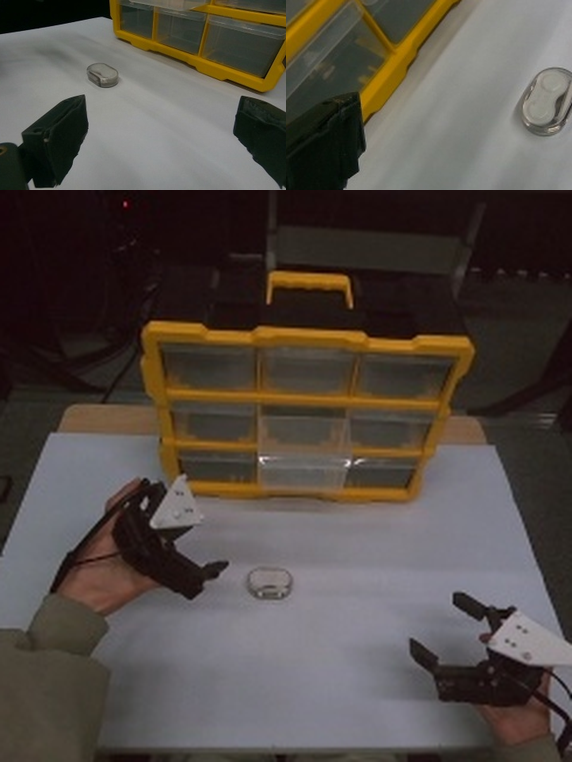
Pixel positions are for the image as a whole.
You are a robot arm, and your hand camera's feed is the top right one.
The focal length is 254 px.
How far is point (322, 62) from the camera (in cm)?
21.0
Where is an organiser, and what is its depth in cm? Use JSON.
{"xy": [392, 63], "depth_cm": 27.0}
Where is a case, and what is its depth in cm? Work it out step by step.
Pixel: (551, 99)
Edge pixels: (532, 132), (564, 68)
Span in the image = √((564 − 532)² + (132 − 68)²) = 72 px
Physical span ≈ 6.6 cm
Distance = focal length × physical span ÷ span in the image = 254 × 6.6 ÷ 72 = 23.3 cm
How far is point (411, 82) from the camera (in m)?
0.28
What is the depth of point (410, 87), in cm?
28.1
